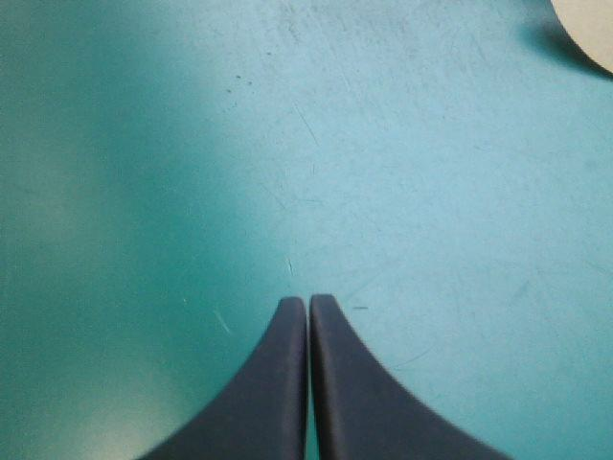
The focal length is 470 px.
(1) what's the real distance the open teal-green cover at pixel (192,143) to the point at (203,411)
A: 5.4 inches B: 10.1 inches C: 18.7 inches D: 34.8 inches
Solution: B
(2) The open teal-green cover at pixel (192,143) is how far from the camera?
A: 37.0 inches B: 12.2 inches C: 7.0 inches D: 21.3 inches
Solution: B
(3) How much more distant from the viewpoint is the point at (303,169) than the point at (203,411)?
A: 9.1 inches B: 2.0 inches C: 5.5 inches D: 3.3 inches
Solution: A
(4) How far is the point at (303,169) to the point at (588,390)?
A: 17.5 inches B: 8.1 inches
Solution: B
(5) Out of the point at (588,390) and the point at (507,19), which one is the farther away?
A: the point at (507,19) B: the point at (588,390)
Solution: A
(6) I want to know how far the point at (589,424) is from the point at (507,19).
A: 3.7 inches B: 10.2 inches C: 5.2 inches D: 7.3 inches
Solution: B
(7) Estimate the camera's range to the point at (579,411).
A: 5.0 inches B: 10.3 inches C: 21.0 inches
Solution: B
